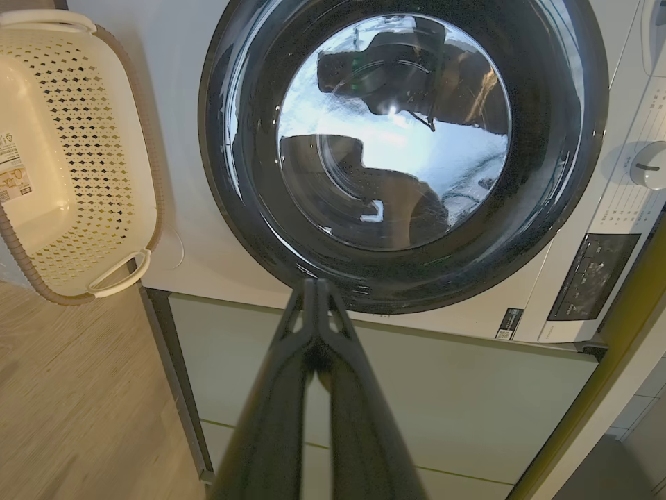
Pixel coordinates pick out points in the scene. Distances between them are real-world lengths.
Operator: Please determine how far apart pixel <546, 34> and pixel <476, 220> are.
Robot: 224 mm
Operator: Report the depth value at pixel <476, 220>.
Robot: 474 mm
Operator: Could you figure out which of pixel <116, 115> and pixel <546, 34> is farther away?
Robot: pixel <116, 115>
